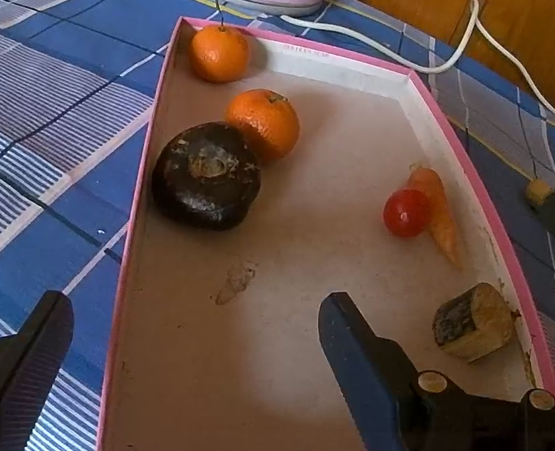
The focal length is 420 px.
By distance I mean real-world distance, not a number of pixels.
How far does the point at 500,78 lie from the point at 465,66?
6.2cm

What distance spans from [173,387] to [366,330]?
0.076m

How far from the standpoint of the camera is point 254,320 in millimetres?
164

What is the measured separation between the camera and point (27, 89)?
0.213m

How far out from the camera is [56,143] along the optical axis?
192 mm

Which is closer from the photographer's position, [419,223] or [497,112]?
[419,223]

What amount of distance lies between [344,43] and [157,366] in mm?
339

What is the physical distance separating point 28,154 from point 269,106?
0.414ft

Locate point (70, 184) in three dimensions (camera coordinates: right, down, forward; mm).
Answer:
(-97, -19, 177)

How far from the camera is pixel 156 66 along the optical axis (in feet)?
0.864

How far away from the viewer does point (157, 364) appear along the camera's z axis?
0.460 ft

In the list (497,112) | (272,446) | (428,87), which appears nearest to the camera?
(272,446)

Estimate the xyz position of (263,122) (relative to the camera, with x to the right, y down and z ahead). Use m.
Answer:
(-0.006, -0.050, 0.199)

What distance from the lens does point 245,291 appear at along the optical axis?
17.1 cm

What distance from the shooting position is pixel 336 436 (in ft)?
0.471

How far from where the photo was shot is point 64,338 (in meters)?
0.096

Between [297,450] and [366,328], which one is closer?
[366,328]

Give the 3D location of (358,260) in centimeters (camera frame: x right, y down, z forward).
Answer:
(4.0, 1.8, 20.1)

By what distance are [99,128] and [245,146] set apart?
0.088 meters

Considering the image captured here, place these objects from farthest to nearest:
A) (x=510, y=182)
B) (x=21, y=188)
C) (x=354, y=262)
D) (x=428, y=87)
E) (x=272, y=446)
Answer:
(x=428, y=87) > (x=510, y=182) > (x=354, y=262) > (x=21, y=188) > (x=272, y=446)

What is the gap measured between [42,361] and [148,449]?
0.199 ft

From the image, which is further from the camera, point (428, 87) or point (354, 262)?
point (428, 87)

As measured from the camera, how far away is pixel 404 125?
0.975ft
